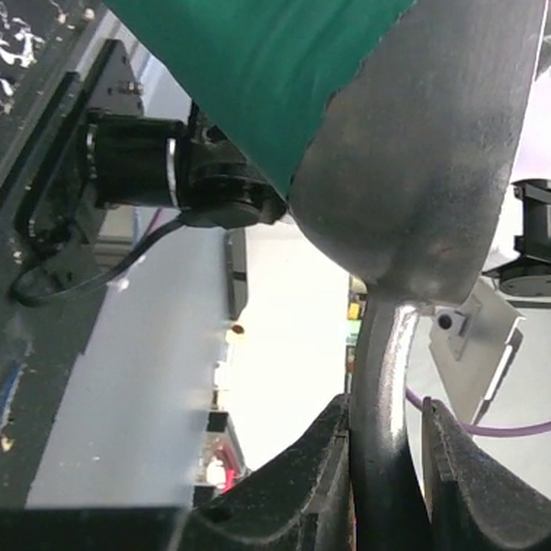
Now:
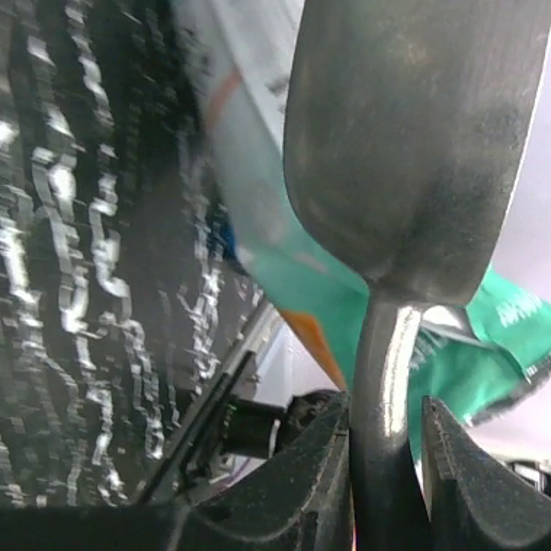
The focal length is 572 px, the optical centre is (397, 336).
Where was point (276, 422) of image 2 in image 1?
[171, 143]
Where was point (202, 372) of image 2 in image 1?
[4, 52]
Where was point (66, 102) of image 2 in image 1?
out of view
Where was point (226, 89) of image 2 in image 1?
out of view
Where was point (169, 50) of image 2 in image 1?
out of view
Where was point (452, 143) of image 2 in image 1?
moved
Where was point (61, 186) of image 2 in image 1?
out of view
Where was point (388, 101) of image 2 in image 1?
moved
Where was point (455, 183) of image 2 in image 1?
moved
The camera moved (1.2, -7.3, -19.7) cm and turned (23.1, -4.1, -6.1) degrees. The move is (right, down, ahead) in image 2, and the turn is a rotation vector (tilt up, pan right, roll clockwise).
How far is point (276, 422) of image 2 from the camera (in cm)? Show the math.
Match in image 1: (171, 143)
Lens distortion: small
With the camera's turn undone = (171, 143) rotated by (-23.1, 4.1, 6.1) degrees = (237, 363)
Shift in y = 363 − 422 = -59 px
Pixels from centre = 363 − 336 = 27 px
Depth = (focal length × move down − pixels from centre × move ahead) ÷ shift = (572 × (-7.3) − 27 × (-19.7)) ÷ (-59) = (-4175.6 − (-531.9)) ÷ (-59) = -3643.7 ÷ (-59) = 61.8 cm
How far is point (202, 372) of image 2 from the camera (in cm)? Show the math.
Match in image 1: (4, 52)
Lens distortion: too large to triangulate
Depth ≈ 54.8 cm
